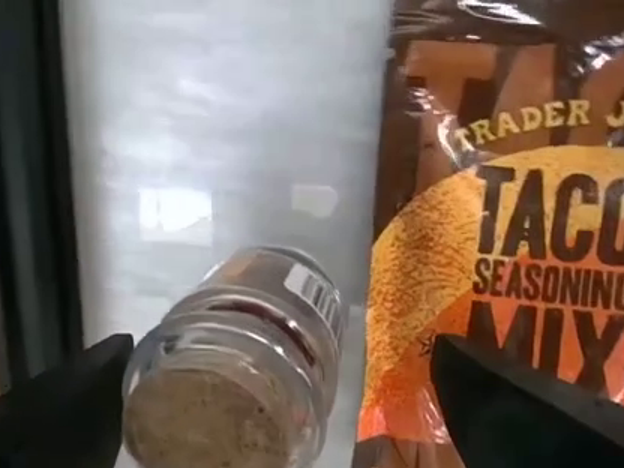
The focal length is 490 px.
To touch the orange-brown taco seasoning packet @ 542,270 and then the pale lid @ 230,398, should the gripper travel to the right or left? -> left
If a printer prints this photo starting from its top edge, which of the pale lid @ 230,398 or the orange-brown taco seasoning packet @ 542,270 gets printed first? -> the orange-brown taco seasoning packet
Sweeping your gaze from the left side of the picture, which of the orange-brown taco seasoning packet @ 542,270 or the pale lid @ 230,398 would you notice later? -> the orange-brown taco seasoning packet
Reading the photo row by row from the bottom, which of the pale lid @ 230,398 or the orange-brown taco seasoning packet @ 542,270 would you reach first? -> the pale lid
